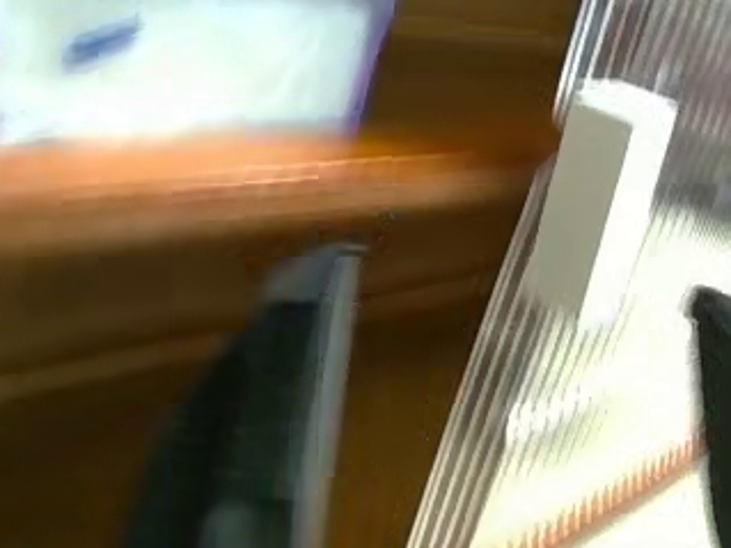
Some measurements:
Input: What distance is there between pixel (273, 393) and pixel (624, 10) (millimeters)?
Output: 182
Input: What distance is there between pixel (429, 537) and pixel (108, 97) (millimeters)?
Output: 198
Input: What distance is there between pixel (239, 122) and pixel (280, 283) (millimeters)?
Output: 119
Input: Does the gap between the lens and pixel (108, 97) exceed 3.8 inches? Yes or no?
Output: yes
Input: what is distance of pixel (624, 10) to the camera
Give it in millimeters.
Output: 235
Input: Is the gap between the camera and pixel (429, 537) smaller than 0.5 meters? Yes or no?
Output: yes
